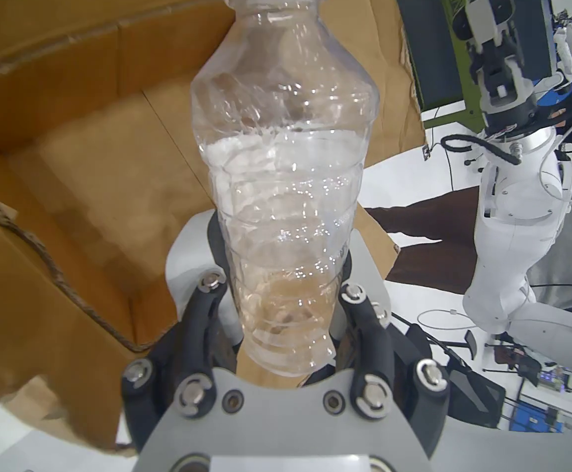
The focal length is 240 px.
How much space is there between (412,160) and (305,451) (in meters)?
2.231

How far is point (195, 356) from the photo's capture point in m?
0.069

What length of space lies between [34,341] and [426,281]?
3.150ft

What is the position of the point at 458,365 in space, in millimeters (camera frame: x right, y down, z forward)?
(1101, 827, 1460)

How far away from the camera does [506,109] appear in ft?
0.862

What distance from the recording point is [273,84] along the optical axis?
7.0cm

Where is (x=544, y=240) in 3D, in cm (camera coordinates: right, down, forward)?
(39.9, 0.7, 34.1)

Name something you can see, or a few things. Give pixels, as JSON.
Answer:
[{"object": "clear plastic bottle", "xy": [284, 168]}]

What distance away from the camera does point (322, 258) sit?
0.101 meters

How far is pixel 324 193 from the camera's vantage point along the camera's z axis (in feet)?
0.285

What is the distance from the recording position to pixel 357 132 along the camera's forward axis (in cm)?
8.1

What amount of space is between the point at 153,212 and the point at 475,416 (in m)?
1.860

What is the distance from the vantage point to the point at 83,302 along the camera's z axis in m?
0.175

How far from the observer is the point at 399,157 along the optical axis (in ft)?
5.966

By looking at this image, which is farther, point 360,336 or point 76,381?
point 76,381

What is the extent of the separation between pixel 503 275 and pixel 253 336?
20.19 inches

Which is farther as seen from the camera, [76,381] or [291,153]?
[76,381]

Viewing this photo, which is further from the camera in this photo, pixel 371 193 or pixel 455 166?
pixel 455 166
